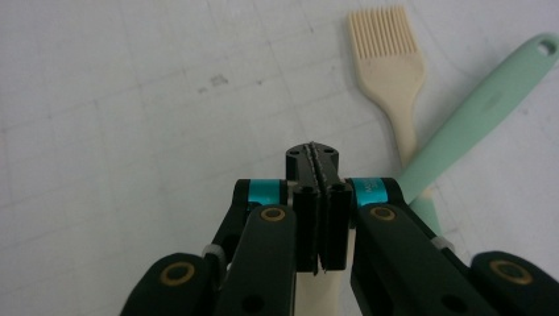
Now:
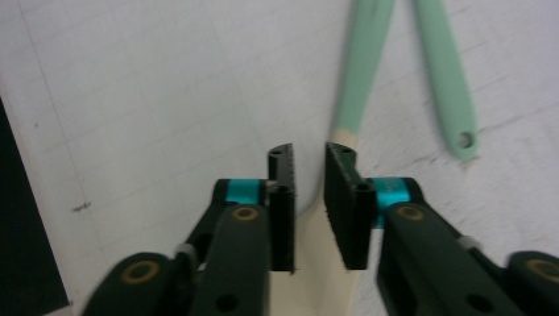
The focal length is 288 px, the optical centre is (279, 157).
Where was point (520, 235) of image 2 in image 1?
out of view
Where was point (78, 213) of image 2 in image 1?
out of view
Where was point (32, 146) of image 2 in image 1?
out of view
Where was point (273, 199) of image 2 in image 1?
on the gripper
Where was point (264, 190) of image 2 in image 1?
on the gripper
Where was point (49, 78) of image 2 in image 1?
out of view
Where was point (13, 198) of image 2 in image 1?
out of view
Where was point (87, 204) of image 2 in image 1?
out of view
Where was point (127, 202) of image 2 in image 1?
out of view
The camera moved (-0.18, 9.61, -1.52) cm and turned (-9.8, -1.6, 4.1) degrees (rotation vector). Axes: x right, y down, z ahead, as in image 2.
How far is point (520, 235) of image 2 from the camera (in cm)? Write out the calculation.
In image 1: out of view, so can't triangulate
Estimated depth ≈ 13.0 cm
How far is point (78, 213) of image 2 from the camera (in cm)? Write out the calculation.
In image 1: out of view, so can't triangulate
Estimated depth ≈ 14.8 cm
